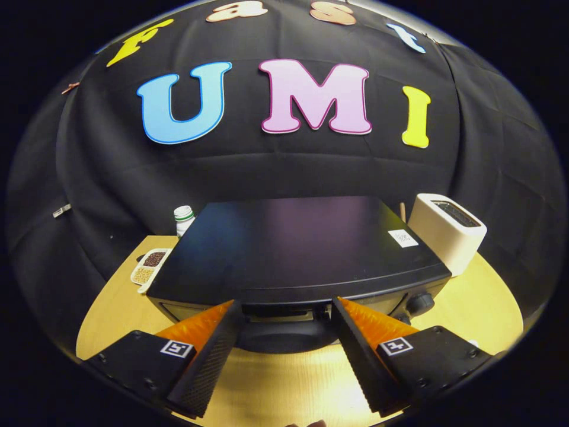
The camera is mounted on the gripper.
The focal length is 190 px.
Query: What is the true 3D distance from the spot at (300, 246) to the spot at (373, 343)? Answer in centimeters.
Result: 15.1 cm.
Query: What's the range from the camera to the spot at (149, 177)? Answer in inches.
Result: 21.7 in.
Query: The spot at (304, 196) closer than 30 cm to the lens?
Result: No.
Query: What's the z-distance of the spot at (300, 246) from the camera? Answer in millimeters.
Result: 213 mm.
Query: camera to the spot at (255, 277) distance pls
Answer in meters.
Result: 0.169 m.
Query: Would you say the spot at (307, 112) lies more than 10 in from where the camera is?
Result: Yes.
